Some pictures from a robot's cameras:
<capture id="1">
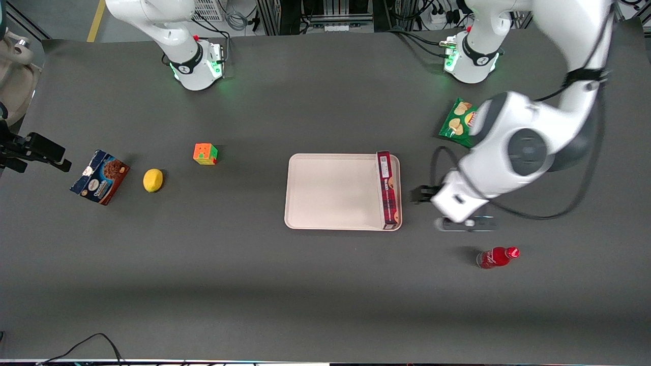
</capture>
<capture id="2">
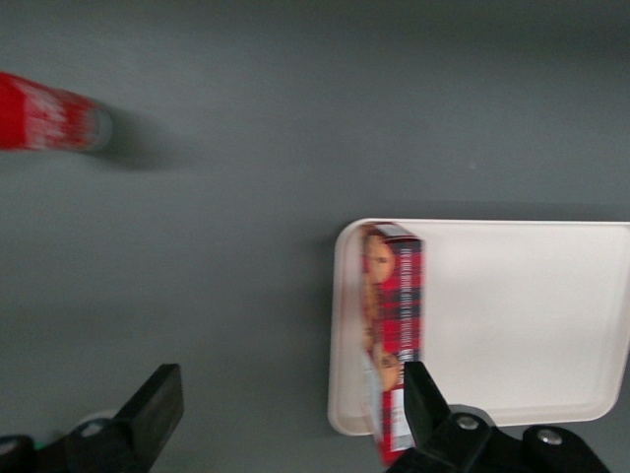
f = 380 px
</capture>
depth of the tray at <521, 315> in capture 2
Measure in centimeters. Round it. The camera sees the tray at <521, 315> in capture 2 at a depth of 45cm.
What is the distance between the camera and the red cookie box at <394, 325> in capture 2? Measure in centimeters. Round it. The depth of the red cookie box at <394, 325> in capture 2 is 31cm.
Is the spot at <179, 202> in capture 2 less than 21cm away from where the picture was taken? No.
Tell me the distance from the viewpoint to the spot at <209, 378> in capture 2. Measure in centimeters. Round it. The camera sees the spot at <209, 378> in capture 2 at a depth of 43cm.
